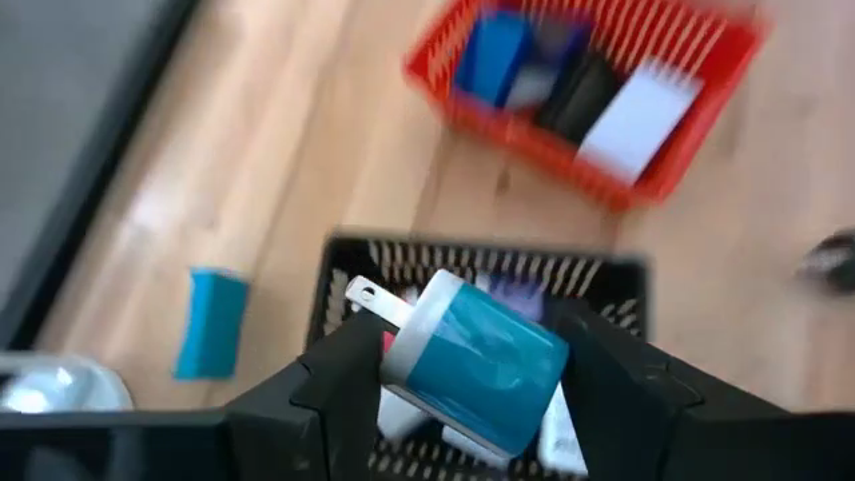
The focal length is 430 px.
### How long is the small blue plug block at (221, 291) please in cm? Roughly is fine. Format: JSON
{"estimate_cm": 6}

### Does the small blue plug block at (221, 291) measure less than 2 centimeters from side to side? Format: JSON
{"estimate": false}

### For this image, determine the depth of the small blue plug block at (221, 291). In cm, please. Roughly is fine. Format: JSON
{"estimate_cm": 26}

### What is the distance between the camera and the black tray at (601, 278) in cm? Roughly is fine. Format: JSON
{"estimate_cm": 21}

